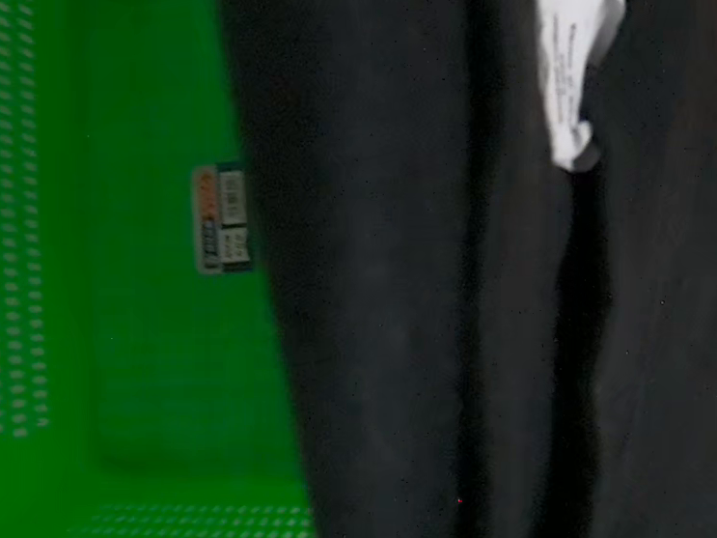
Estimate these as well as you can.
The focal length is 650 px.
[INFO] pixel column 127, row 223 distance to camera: 39.6 cm
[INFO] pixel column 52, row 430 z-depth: 37.0 cm
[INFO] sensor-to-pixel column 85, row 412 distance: 38.8 cm
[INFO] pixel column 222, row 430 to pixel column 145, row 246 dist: 10.6 cm
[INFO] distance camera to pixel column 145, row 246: 39.1 cm
